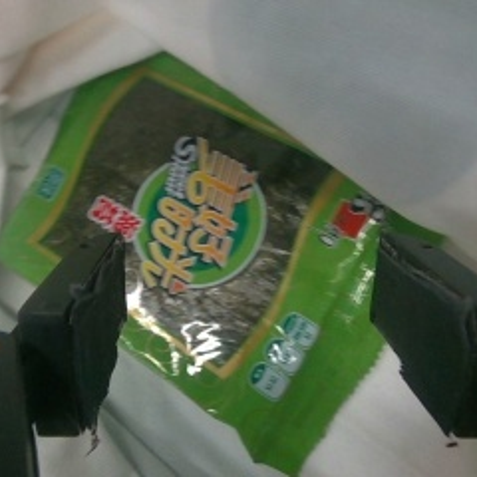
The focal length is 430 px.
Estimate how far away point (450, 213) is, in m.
0.13
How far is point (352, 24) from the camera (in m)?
0.11
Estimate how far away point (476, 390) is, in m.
0.07
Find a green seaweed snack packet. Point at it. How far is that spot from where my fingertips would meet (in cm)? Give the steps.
Where the fingertips would meet: at (248, 263), depth ≈ 11.2 cm
Green seaweed snack packet: at (247, 225), depth ≈ 15.5 cm
Forward = object depth − fingertip depth = 15.5 − 11.2 = 4.3 cm
Right of the fingertips ≈ 0.3 cm
Down from the fingertips ≈ -1.1 cm
Distance = √(forward² + right² + down²) = √(4.3² + 0.3² + (-1.1)²) = 4.4 cm
